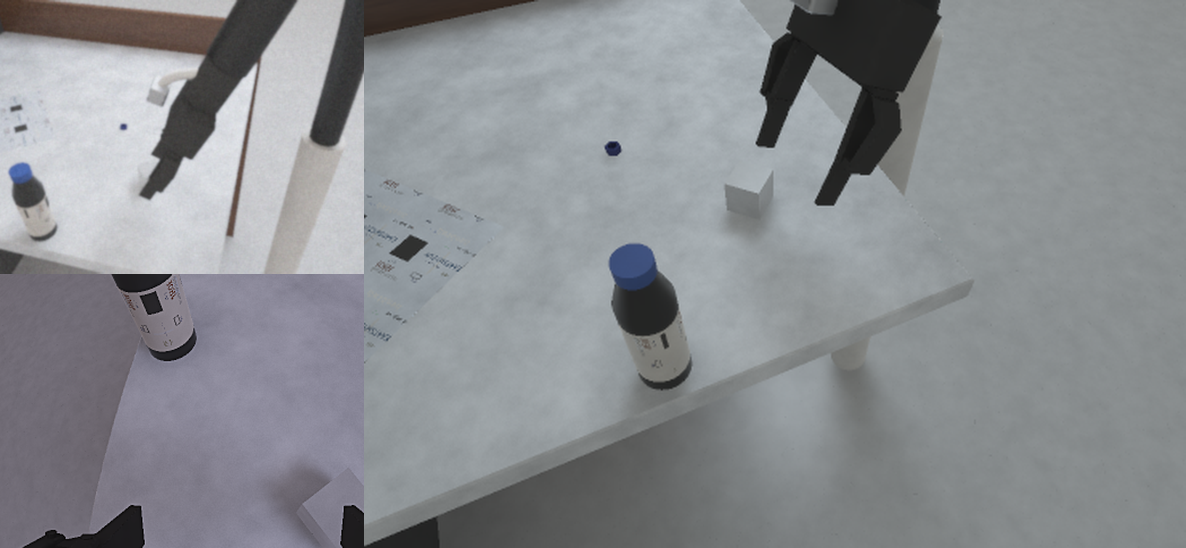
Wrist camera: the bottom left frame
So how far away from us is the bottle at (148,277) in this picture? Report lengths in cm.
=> 20.3
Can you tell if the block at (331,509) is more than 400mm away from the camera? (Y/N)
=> N
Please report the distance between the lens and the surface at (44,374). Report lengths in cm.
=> 155.9
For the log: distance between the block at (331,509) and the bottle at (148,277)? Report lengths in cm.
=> 18.8
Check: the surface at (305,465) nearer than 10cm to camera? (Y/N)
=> N
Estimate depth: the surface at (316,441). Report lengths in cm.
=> 22.4
